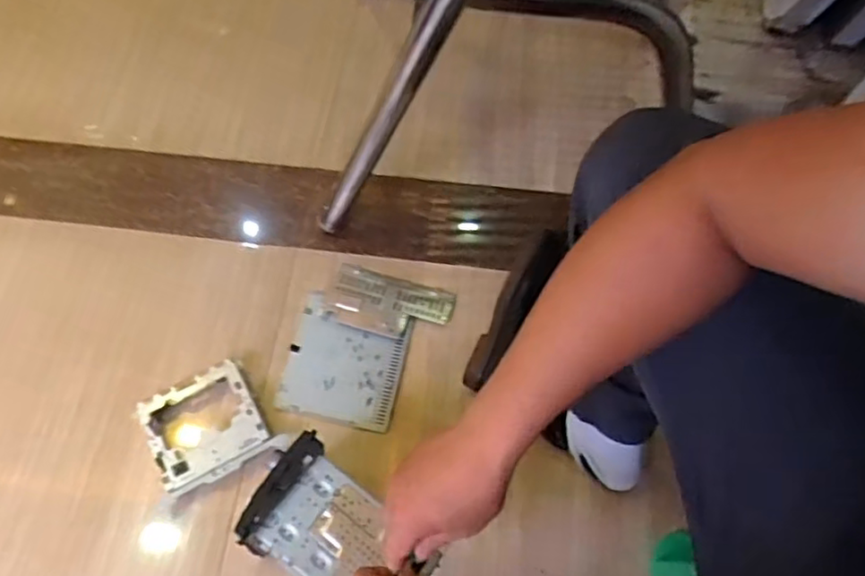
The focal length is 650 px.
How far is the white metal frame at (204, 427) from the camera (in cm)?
85.2
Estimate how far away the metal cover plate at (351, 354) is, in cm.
91.3
